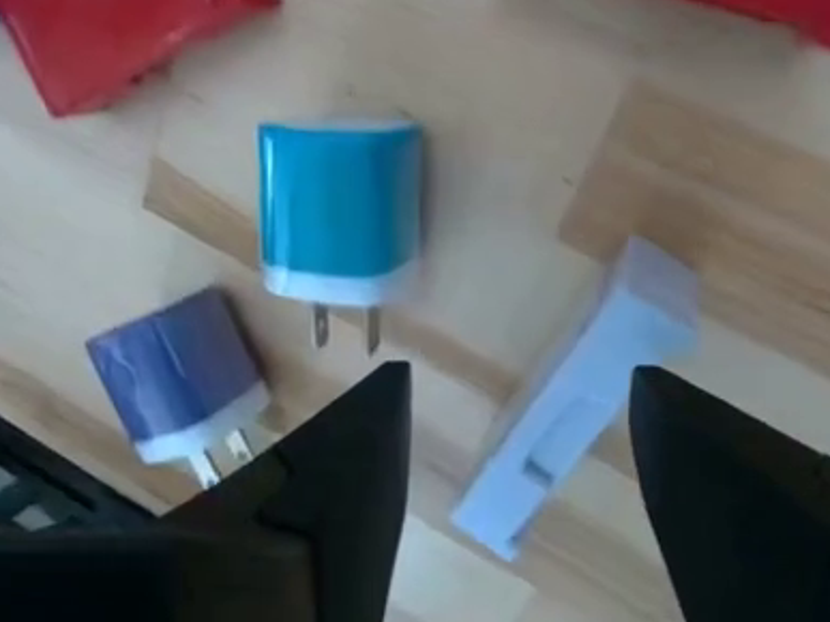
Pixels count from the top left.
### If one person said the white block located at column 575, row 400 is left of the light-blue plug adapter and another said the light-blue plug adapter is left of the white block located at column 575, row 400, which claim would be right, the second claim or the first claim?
the second claim

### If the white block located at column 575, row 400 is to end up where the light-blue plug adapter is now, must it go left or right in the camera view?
left

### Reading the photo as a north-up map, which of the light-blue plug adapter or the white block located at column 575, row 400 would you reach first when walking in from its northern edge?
the light-blue plug adapter

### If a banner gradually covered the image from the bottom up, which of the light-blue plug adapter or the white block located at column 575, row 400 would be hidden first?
the white block

